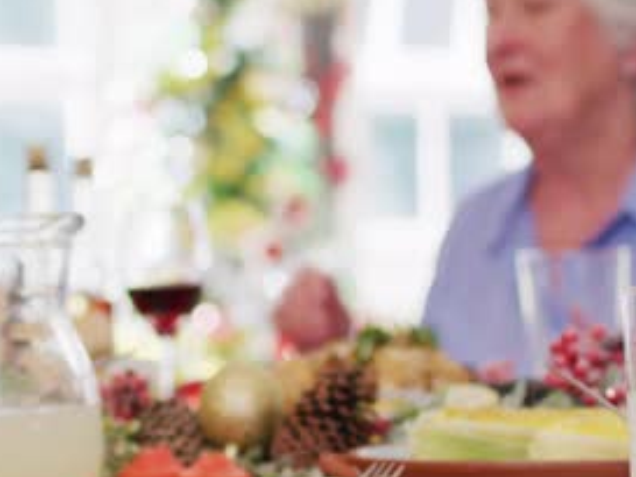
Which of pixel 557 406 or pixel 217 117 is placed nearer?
pixel 557 406

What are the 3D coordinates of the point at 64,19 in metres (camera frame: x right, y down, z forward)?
(-0.81, -0.70, 5.78)

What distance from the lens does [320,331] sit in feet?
7.68

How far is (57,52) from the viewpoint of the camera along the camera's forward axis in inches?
227

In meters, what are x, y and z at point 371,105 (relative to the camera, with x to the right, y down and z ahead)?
(0.18, -0.46, 6.32)

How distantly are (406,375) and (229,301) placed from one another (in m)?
3.63

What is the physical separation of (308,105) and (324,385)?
4460mm

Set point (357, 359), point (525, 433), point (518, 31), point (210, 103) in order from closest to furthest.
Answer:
point (525, 433) < point (357, 359) < point (518, 31) < point (210, 103)

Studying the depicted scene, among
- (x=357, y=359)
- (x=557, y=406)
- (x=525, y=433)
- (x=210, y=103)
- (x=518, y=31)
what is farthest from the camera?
(x=210, y=103)

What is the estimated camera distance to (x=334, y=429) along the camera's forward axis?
1.39 metres

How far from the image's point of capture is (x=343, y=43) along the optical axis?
6016mm

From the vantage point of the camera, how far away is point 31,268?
4.08ft

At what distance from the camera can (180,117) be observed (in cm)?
553

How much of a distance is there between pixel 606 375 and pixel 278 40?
449cm

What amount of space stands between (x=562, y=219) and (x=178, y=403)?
149 centimetres

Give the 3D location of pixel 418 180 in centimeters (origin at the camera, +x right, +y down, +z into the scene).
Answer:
(35, -20, 639)

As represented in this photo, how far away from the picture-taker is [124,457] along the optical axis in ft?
4.62

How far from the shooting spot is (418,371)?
177cm

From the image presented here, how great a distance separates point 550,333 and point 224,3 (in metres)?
4.06

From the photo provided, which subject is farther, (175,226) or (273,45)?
(273,45)

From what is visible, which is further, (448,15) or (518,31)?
(448,15)

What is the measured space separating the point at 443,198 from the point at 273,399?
499 centimetres

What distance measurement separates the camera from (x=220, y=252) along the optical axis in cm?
544
